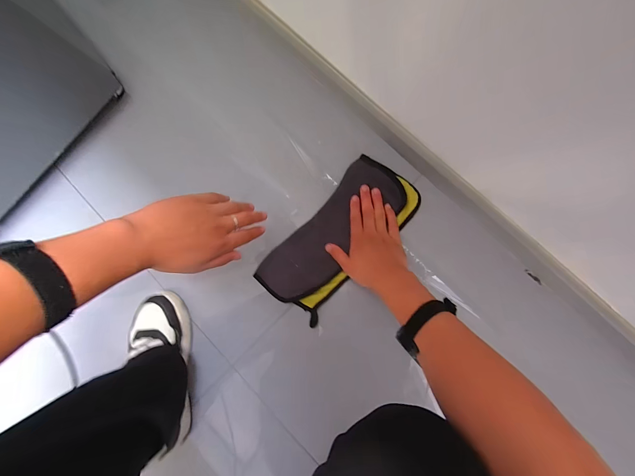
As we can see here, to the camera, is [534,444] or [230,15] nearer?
[534,444]

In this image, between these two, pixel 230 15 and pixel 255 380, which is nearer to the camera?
pixel 255 380

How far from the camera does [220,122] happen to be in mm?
1386

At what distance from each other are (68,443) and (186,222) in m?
0.25

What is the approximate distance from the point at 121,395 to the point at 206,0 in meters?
1.44

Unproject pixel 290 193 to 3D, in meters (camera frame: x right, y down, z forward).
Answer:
(-0.175, -0.292, 1.780)

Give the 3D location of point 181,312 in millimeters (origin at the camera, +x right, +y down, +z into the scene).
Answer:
(-267, 146, 533)

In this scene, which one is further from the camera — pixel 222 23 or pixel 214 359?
pixel 222 23

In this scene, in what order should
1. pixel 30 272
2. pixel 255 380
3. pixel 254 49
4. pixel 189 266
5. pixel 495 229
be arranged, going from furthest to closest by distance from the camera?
pixel 254 49 → pixel 255 380 → pixel 495 229 → pixel 189 266 → pixel 30 272

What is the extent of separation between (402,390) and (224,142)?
1.37m

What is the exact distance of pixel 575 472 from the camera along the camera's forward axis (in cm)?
17.9

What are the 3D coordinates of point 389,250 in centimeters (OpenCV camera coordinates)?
(11.8, 2.0, 44.9)

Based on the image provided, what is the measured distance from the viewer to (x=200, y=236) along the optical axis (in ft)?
1.09

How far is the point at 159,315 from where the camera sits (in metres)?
0.50

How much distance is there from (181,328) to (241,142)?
1187 mm

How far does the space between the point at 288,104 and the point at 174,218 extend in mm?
1360

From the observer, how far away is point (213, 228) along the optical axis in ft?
1.12

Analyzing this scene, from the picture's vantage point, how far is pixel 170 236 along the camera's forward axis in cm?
30.5

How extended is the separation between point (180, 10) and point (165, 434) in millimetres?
1401

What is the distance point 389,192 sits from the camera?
0.49 meters

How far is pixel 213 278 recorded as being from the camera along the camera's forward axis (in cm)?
55.2

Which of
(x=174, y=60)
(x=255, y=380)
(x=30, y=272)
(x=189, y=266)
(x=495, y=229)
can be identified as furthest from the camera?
(x=174, y=60)

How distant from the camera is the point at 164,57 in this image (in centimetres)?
108.3
